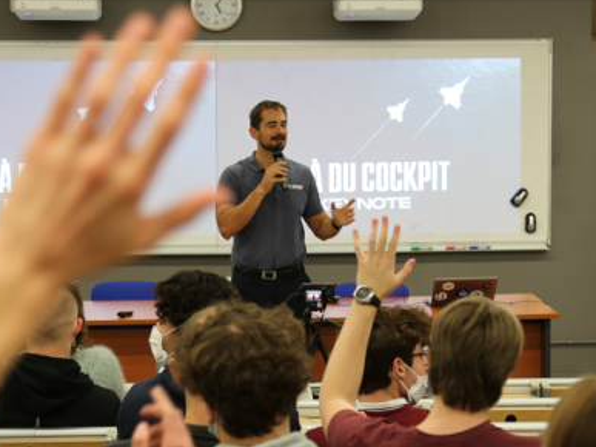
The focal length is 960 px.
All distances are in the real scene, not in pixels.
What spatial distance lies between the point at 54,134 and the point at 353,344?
174 centimetres

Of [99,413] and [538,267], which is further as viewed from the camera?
[538,267]

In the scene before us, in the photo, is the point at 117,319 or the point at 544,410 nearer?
the point at 544,410

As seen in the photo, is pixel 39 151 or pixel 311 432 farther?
pixel 311 432

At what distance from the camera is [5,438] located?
263 cm

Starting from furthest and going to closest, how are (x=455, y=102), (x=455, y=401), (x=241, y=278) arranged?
(x=455, y=102) > (x=241, y=278) > (x=455, y=401)

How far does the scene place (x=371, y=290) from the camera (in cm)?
220

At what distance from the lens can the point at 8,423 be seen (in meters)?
2.91

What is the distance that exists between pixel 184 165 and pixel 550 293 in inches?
115

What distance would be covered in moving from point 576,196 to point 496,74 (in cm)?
110

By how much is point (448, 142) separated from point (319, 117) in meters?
0.98

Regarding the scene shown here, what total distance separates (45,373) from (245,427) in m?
1.20

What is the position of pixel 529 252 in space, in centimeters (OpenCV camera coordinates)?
(174, 22, 721)

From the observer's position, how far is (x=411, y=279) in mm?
7266

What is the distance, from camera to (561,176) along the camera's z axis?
23.8ft

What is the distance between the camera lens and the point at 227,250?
7.15 meters

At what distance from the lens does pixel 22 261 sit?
0.47 m

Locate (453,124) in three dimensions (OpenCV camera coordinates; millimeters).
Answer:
(1150, -731, 7145)

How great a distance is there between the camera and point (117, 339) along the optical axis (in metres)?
5.02

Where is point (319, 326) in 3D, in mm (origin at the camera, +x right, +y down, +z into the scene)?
(107, 510, 4745)

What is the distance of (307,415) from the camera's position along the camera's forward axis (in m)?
3.15

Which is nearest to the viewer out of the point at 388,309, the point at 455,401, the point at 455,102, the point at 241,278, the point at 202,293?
the point at 455,401

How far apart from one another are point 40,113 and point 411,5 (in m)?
2.79
